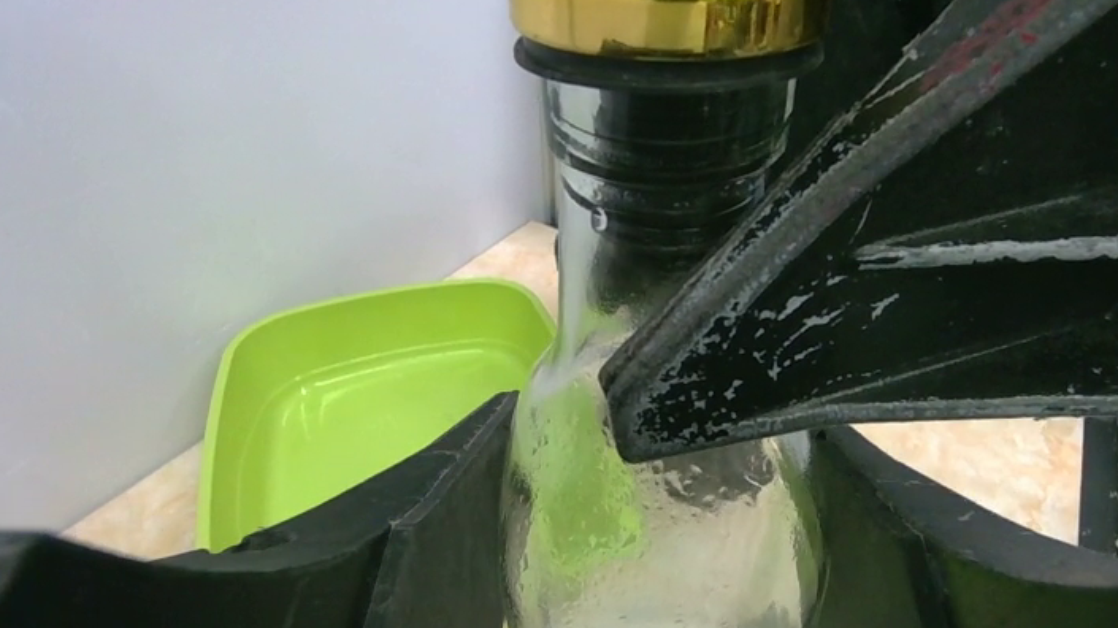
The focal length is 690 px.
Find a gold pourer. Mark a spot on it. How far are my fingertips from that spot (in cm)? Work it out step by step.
Where the fingertips would meet: pixel (656, 417), depth ~ 14.9 cm
Gold pourer: pixel (712, 3), depth ~ 6.2 cm
Ahead = object depth - fingertip depth = 6.2 - 14.9 = -8.7 cm
Right of the fingertips ~ 0.5 cm
Down from the fingertips ~ -4.9 cm
Total distance = sqrt(ahead**2 + right**2 + down**2) = sqrt((-8.7)**2 + 0.5**2 + (-4.9)**2) = 10.0 cm
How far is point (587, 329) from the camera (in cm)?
8.8
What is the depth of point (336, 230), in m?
0.663
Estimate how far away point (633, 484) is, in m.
0.092
